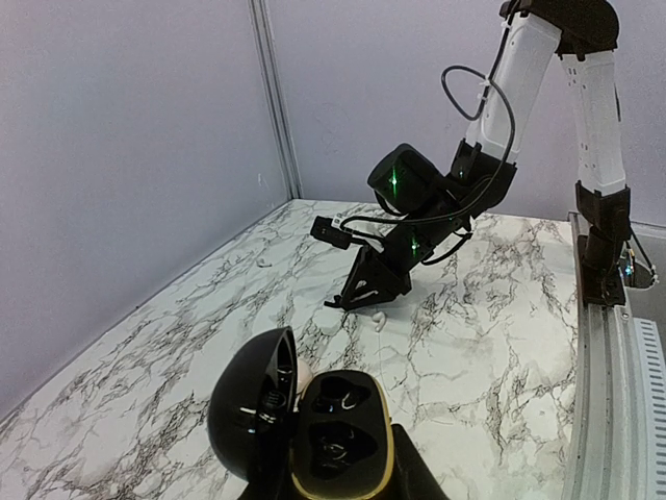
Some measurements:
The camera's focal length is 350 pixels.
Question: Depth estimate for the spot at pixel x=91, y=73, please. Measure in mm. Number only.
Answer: 461

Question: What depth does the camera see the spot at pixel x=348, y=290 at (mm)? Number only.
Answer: 477

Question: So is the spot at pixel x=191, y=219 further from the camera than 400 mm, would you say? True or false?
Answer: True.

